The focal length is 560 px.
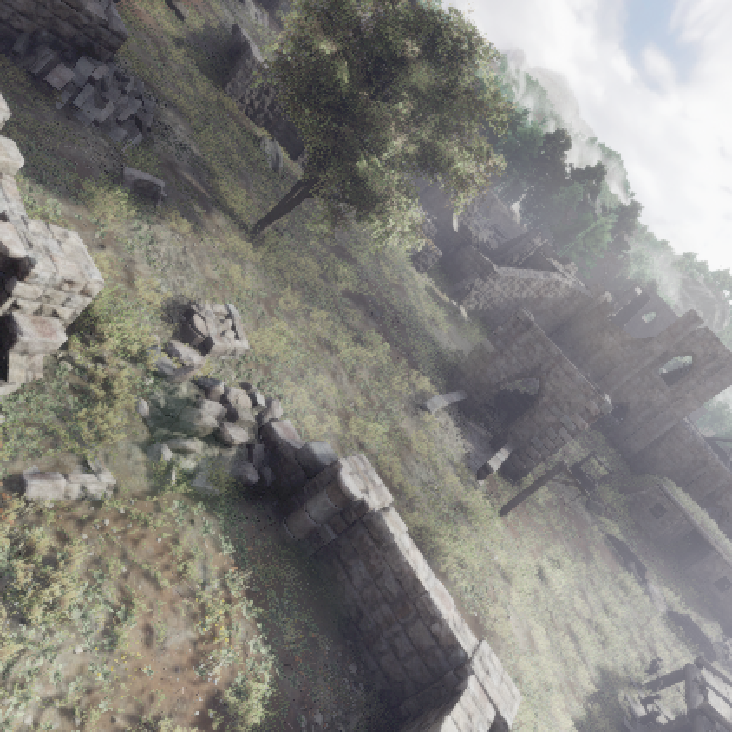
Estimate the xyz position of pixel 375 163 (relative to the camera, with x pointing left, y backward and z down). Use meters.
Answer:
(-0.30, -14.84, -5.41)

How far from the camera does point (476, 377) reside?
26.1 metres

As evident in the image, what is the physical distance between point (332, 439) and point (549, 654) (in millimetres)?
10399

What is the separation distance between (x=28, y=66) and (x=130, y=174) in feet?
13.4

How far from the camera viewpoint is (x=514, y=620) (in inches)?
648

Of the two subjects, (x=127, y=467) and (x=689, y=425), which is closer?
(x=127, y=467)

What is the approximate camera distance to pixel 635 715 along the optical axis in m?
19.6

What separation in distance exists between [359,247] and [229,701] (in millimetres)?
21649

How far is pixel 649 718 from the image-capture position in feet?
63.4

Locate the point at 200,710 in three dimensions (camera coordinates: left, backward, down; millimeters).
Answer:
(2462, -8506, 5177)

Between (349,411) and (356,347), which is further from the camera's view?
(356,347)

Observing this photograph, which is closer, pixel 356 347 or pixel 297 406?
pixel 297 406

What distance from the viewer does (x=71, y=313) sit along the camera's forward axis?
10094mm

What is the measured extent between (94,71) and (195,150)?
14.4 ft

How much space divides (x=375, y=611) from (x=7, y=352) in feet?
27.4

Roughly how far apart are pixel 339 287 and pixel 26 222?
15012 millimetres

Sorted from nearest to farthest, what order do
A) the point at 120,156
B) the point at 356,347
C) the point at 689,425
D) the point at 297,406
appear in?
1. the point at 297,406
2. the point at 120,156
3. the point at 356,347
4. the point at 689,425

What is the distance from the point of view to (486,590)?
1598 centimetres

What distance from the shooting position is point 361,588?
11766 mm

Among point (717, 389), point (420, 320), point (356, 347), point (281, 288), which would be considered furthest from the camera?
point (717, 389)

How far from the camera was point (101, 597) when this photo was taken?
841 cm

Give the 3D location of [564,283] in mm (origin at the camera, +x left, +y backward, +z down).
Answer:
(-15025, -40905, -6206)

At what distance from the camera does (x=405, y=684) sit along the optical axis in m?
11.2
